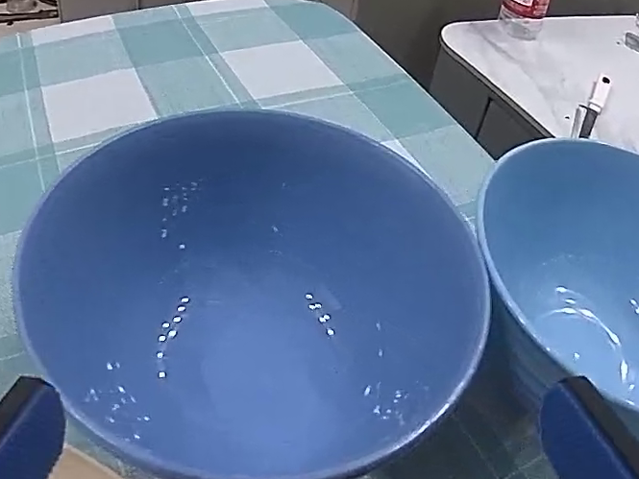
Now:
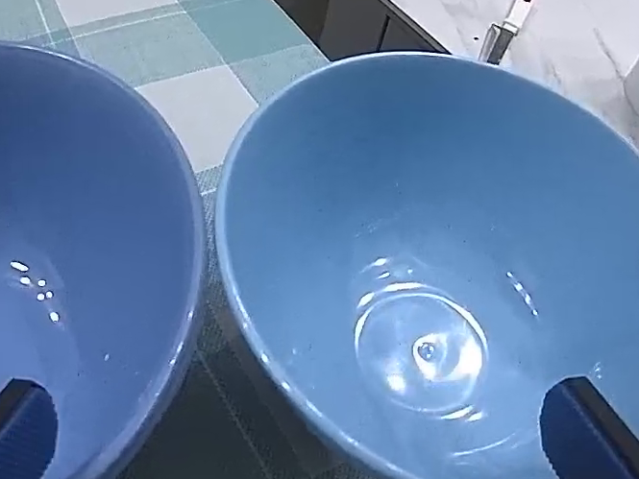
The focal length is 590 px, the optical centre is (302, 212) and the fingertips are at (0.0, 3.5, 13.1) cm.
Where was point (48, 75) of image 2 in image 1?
[328, 142]
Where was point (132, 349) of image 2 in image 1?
[418, 368]
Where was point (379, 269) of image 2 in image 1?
[553, 296]
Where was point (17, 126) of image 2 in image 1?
[300, 182]
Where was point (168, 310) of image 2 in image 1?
[459, 339]
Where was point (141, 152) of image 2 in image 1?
[418, 205]
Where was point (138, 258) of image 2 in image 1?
[422, 297]
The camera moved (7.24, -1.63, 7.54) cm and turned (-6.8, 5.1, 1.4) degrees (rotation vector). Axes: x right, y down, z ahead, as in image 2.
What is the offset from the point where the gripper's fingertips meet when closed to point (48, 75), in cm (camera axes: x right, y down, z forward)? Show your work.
Match in image 1: (328, 142)
Lens distortion: too large to triangulate
Depth by eye ≈ 18.0 cm
Right of the camera ≈ -8.5 cm
Down from the camera ≈ -4.6 cm
From the fingertips = (right, down, depth) - fingertips = (-8.5, -4.6, 18.0) - (0.0, 3.5, 13.1) = (-8.5, -8.1, 4.9) cm
Between the fingers? no
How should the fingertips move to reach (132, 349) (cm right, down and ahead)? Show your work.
Match in image 1: (418, 368)
Lens distortion: small
Without the rotation = (418, 368) rotated by (6.8, -5.1, -1.4) degrees = (365, 291)
Parallax in x = 365 - 132 = 233 px
Pixels from centre = 365 - 302 = 63 px
Depth = (focal length * move right - pixels from centre * move ahead) / parallax = (590 * 7.24 - 63 * 7.54) / 233 = (4271.6 - 475.02) / 233 = 3796.58 / 233 = 16.3 cm
Right of the camera ≈ -5.0 cm
Down from the camera ≈ 4.0 cm
From the fingertips = (right, down, depth) - fingertips = (-5.0, 4.0, 16.3) - (0.0, 3.5, 13.1) = (-5.0, 0.5, 3.2) cm
Between the fingers? no
